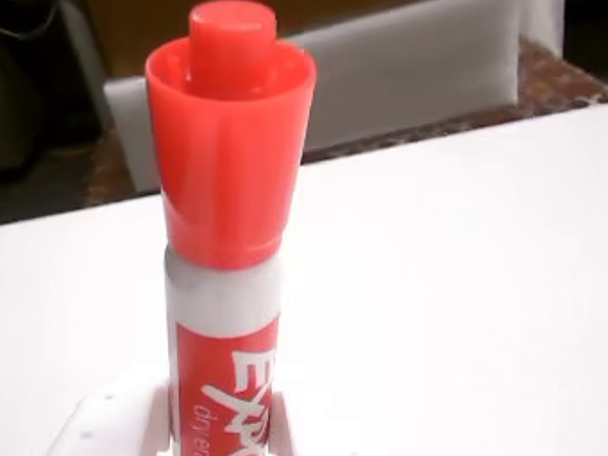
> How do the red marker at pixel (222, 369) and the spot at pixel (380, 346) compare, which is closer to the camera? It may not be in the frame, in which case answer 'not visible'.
the red marker at pixel (222, 369)
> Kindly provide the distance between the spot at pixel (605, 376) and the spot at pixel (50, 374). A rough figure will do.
6 inches
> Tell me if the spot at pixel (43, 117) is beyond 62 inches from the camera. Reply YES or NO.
YES
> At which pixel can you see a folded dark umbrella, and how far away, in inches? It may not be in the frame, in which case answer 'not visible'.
not visible
